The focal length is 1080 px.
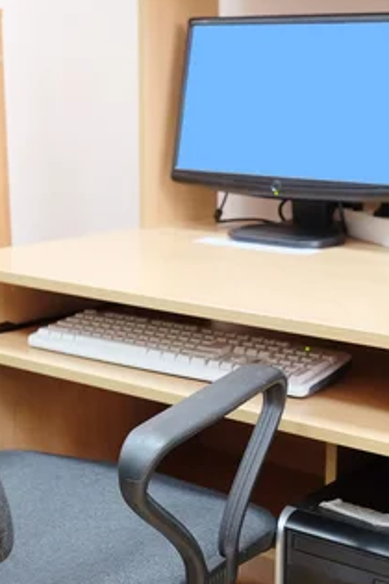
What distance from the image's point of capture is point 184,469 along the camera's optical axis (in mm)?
2197

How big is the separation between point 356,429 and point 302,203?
74cm

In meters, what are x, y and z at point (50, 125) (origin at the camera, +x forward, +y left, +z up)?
(2.64, 0.35, 0.40)

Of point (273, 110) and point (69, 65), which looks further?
point (69, 65)

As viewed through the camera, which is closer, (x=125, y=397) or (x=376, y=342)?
(x=376, y=342)

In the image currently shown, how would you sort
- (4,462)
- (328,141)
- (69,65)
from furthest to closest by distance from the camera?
1. (69,65)
2. (328,141)
3. (4,462)

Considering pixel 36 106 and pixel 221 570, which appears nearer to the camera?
pixel 221 570

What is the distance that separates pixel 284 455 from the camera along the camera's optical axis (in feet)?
7.13

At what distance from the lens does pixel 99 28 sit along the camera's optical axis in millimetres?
2498

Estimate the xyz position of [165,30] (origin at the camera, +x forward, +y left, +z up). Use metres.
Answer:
(2.13, 0.06, 0.51)

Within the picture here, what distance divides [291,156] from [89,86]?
77cm

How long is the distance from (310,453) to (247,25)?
0.83 m

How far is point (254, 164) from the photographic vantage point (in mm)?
1994

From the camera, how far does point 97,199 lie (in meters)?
2.58

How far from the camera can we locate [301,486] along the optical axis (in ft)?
6.94

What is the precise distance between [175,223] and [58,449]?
52 centimetres

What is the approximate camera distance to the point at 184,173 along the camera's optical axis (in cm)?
209

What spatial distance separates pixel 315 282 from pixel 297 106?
1.51 ft

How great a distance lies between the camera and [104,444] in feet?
6.78

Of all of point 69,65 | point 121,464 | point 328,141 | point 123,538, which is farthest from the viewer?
point 69,65

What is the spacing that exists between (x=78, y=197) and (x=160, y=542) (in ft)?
4.57

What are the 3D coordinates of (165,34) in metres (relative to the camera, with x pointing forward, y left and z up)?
(2.13, 0.06, 0.50)

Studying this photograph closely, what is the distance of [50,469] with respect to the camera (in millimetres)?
1586
